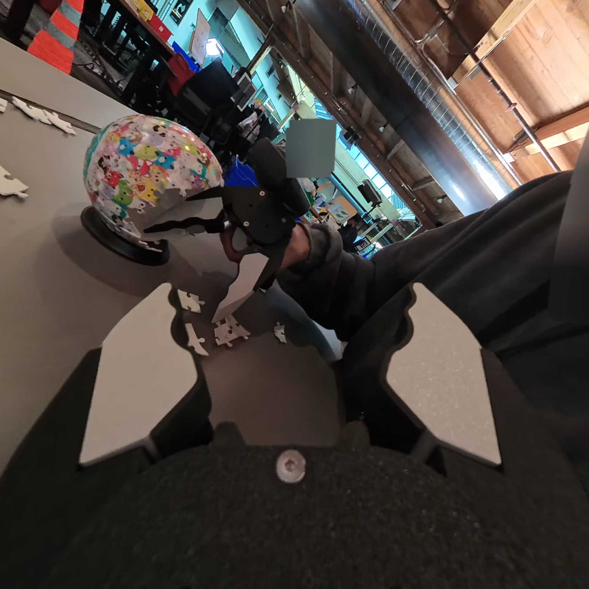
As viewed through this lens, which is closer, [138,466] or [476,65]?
[138,466]

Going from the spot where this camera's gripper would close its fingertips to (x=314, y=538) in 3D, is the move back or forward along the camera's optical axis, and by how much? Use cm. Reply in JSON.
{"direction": "back", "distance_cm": 10.3}

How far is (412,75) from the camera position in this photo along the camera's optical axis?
3048 mm

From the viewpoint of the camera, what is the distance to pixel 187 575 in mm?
37

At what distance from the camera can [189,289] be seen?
299mm

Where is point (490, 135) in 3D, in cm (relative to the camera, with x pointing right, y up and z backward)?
(276.1, 223.1, -347.3)

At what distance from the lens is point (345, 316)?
1.464 ft

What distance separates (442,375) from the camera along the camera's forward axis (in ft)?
0.24

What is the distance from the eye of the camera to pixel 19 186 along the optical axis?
21.2 centimetres

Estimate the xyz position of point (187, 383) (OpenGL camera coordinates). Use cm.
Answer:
(-3.0, -2.5, -7.0)

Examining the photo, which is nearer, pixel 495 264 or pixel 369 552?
pixel 369 552

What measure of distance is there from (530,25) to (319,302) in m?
4.04

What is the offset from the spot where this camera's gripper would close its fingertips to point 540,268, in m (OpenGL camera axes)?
(0.259, 0.017, -0.115)

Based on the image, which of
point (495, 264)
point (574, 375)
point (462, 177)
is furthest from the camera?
point (462, 177)

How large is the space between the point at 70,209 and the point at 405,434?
0.33 metres

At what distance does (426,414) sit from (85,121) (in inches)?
22.24

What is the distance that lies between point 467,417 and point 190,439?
7.4 cm

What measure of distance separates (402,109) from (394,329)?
4435mm

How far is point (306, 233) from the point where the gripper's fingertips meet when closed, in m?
0.23

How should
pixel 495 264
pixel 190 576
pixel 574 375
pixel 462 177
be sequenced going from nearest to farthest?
pixel 190 576
pixel 574 375
pixel 495 264
pixel 462 177

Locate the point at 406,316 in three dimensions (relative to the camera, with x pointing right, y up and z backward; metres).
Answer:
(0.043, -0.008, -0.095)

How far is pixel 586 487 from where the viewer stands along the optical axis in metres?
0.17

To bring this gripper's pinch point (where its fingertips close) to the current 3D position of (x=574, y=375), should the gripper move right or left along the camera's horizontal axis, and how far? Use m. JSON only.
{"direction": "right", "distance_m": 0.232}

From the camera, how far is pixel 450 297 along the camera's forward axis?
31.9 cm

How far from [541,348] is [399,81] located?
453.7 cm

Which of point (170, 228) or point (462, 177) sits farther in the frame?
point (462, 177)

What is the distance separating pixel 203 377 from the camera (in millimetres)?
72
